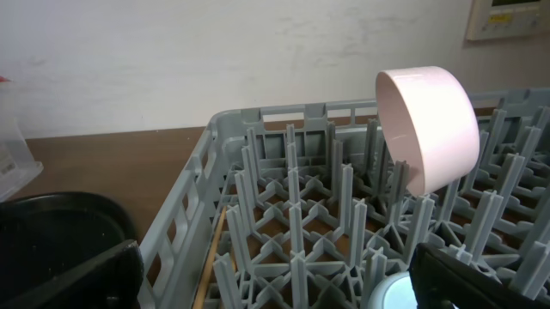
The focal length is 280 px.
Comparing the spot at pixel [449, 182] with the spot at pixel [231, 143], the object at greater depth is the spot at pixel [231, 143].
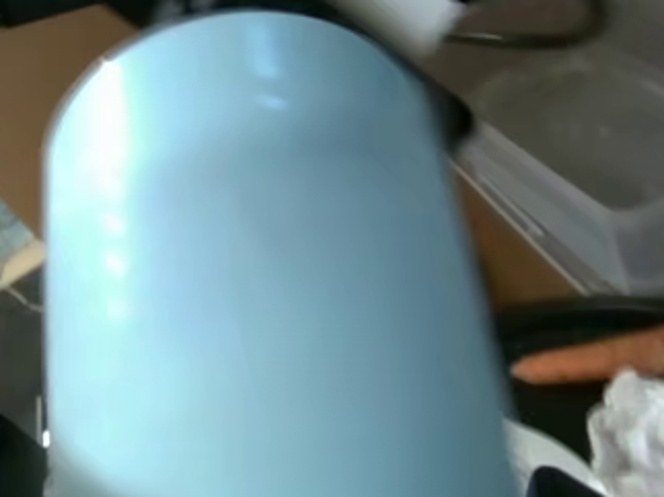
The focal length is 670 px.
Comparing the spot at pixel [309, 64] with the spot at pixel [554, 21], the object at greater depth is the spot at pixel [554, 21].
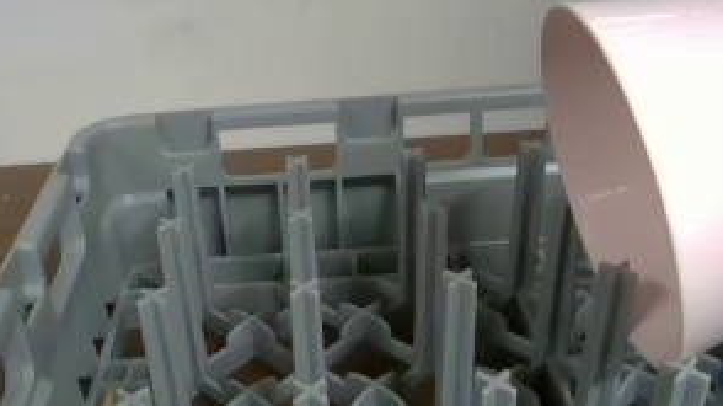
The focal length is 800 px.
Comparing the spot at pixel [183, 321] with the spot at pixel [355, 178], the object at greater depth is the spot at pixel [355, 178].
